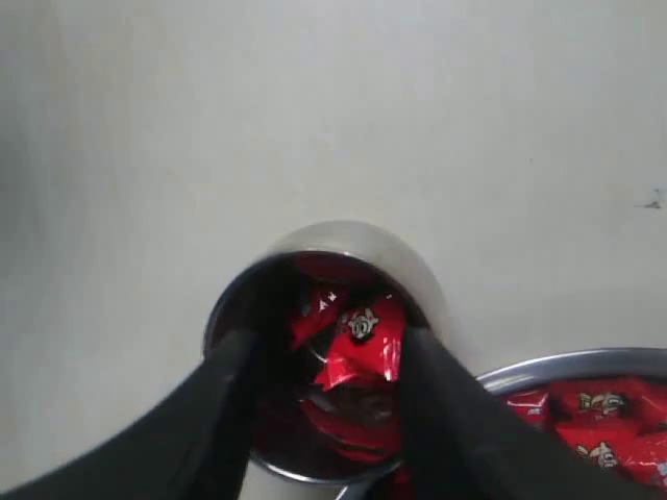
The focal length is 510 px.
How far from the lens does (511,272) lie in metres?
0.21

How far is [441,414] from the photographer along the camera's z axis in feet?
0.28

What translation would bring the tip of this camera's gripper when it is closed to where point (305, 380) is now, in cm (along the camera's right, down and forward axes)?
(-0.9, 2.4, 6.8)

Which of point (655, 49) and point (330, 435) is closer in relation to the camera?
point (330, 435)

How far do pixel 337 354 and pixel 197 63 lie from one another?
140 mm

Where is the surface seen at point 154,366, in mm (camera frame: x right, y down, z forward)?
(-80, 63, 235)

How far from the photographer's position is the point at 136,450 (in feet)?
0.23

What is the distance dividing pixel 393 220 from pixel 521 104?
0.07 m

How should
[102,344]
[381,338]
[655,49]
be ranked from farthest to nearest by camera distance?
[102,344]
[655,49]
[381,338]

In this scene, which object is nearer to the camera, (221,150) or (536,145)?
(536,145)

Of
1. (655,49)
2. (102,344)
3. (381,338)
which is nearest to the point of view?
(381,338)

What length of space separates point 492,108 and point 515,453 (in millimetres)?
160

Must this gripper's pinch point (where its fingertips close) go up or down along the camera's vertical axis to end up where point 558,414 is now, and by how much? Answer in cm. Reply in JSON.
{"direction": "down", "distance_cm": 3.5}

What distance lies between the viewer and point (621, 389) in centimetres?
17.7

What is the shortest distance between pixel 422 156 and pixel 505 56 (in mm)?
49

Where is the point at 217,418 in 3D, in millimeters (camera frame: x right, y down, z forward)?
(-18, 29, 79)

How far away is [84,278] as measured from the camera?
0.781ft

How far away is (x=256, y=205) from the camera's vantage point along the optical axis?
22.3cm

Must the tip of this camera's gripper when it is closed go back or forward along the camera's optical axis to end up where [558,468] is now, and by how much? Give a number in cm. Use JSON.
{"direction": "back", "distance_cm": 5.4}

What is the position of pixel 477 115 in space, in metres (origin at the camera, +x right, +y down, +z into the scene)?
(0.058, -0.045, 0.205)

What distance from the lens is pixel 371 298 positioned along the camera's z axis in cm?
16.8

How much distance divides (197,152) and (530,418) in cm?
17.0

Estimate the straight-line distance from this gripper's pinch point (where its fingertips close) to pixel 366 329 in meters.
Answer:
0.04

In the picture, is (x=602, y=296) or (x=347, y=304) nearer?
(x=347, y=304)

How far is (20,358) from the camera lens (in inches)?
9.67

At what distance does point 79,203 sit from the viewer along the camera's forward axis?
0.24 meters

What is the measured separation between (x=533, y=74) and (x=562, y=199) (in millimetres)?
50
